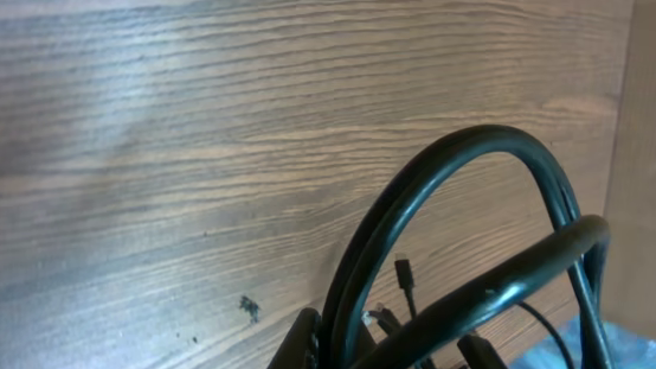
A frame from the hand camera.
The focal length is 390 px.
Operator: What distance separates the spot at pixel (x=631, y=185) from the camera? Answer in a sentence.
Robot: Looking through the camera, the spot at pixel (x=631, y=185) is about 0.681m away.
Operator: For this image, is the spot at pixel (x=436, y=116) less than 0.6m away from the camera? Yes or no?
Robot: Yes.
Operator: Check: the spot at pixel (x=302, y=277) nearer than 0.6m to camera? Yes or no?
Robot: Yes.
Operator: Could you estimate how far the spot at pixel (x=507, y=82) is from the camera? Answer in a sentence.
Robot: Relative to the camera, the spot at pixel (x=507, y=82) sits at a depth of 0.489m.
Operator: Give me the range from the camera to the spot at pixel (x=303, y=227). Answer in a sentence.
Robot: The spot at pixel (x=303, y=227) lies at roughly 0.360m from the camera.
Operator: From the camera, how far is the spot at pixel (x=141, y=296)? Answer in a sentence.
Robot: Relative to the camera, the spot at pixel (x=141, y=296) sits at a depth of 0.292m.
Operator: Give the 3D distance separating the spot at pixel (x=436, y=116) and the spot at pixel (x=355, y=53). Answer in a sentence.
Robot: In the real scene, the spot at pixel (x=436, y=116) and the spot at pixel (x=355, y=53) are separated by 0.127m, point to point.
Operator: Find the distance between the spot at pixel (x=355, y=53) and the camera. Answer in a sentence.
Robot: Along the camera's viewing axis, the spot at pixel (x=355, y=53) is 0.358m out.
